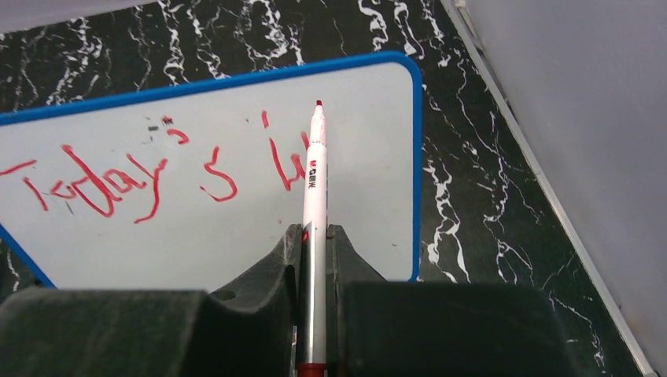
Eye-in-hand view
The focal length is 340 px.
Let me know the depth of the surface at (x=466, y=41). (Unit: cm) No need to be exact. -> From where the picture was taken, the surface at (x=466, y=41) is about 46 cm away.
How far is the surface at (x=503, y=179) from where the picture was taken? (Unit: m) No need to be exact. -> The estimated depth of the surface at (x=503, y=179) from the camera is 0.38 m.
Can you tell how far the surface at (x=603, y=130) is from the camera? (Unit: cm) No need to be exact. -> The camera sees the surface at (x=603, y=130) at a depth of 32 cm.
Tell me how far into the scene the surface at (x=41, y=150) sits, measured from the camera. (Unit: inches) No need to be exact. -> Relative to the camera, the surface at (x=41, y=150) sits at a depth of 8 in.
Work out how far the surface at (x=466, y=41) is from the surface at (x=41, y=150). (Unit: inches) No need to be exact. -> Between the surface at (x=466, y=41) and the surface at (x=41, y=150), the distance is 19 in.
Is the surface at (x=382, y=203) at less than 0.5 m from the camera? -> Yes.
